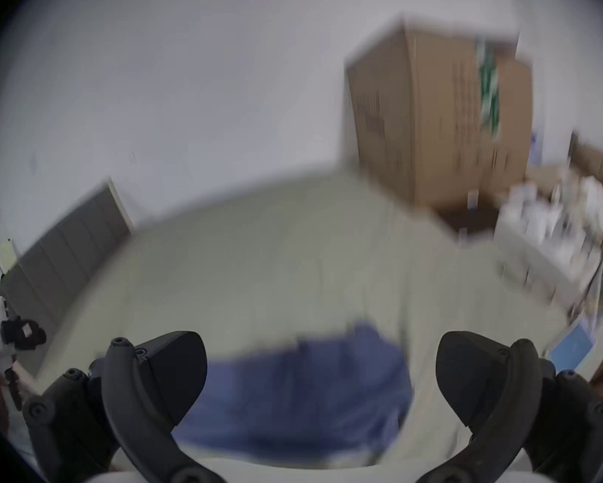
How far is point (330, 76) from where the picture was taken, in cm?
~79.7cm

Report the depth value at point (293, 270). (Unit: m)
~0.468m

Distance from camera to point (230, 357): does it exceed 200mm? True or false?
true

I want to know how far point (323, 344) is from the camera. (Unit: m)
~0.312m

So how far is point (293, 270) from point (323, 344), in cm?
~19.2cm

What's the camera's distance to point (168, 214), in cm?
~106.7cm

